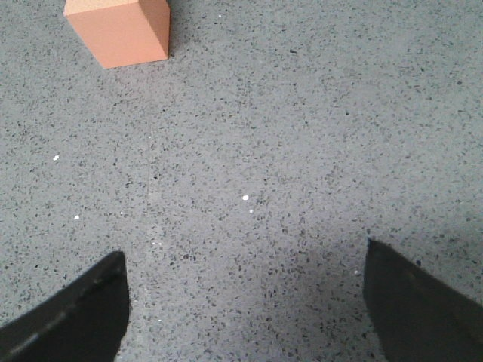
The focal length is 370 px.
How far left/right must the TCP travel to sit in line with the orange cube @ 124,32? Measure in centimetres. 9.6 centimetres to the left
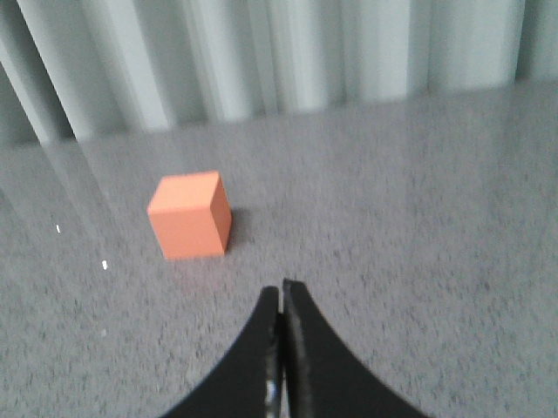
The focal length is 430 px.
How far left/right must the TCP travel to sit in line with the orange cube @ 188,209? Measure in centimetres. 8.5 centimetres to the left
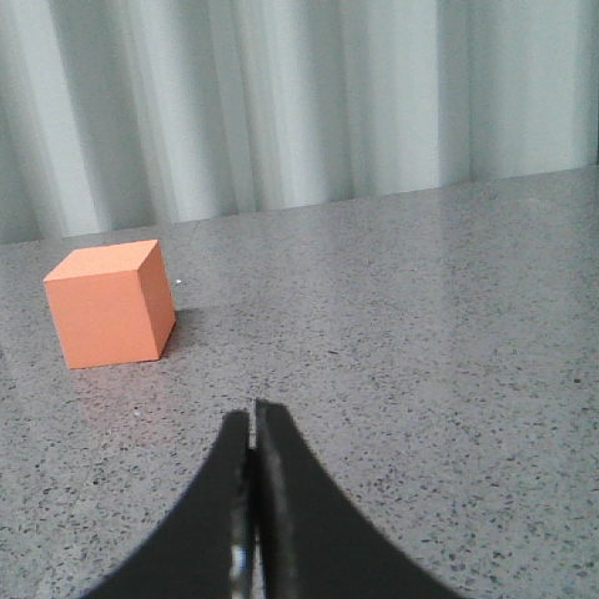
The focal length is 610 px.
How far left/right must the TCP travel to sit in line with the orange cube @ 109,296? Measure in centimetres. 8.9 centimetres to the left
